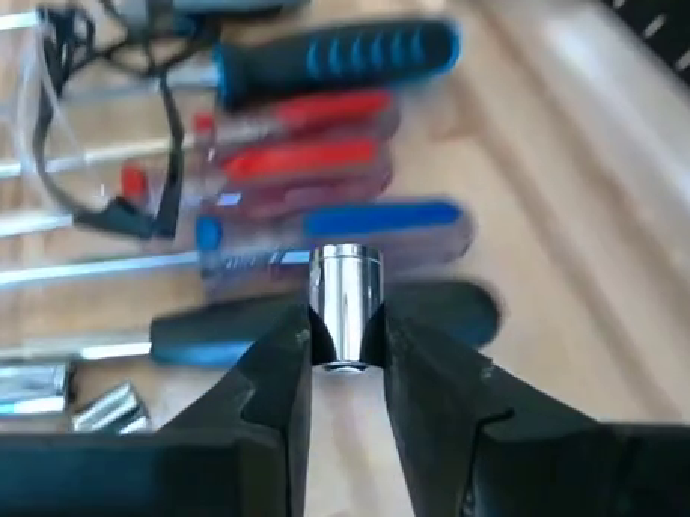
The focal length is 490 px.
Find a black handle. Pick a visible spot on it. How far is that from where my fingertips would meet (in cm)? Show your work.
Where the fingertips would meet: pixel (340, 333), depth ≈ 10.9 cm
Black handle: pixel (378, 53), depth ≈ 22.3 cm
Forward = object depth - fingertip depth = 22.3 - 10.9 = 11.4 cm
Right of the fingertips ≈ 2.9 cm
Down from the fingertips ≈ -10.8 cm
Straight-line distance = sqrt(forward^2 + right^2 + down^2) = sqrt(11.4^2 + 2.9^2 + (-10.8)^2) = 16.0 cm
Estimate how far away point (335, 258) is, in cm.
10.6
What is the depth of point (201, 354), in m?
0.155
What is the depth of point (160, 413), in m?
0.160
